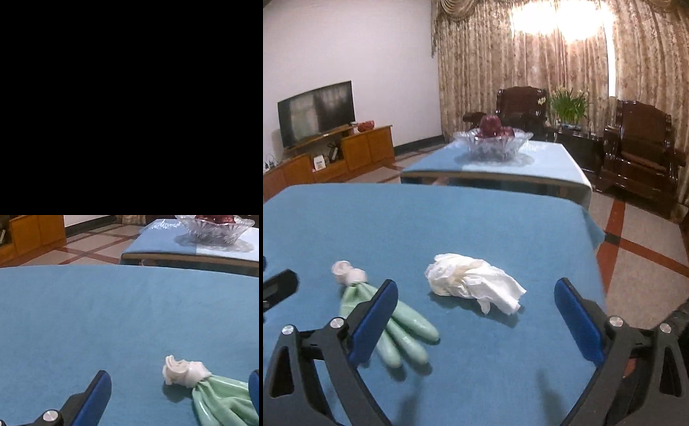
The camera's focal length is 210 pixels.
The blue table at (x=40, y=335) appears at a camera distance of 13 inches.
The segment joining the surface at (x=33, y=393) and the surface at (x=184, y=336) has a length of 8 inches.
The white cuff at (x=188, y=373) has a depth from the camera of 8 inches.
